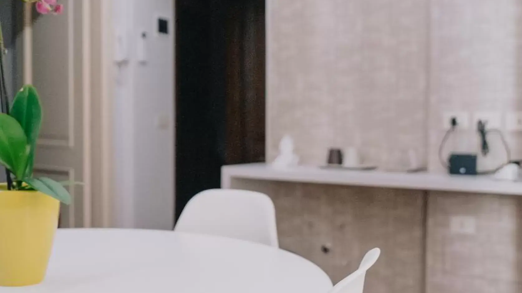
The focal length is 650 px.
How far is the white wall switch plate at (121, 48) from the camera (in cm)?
451.6
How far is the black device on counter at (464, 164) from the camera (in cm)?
327.9
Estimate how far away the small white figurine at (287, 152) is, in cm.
386.1
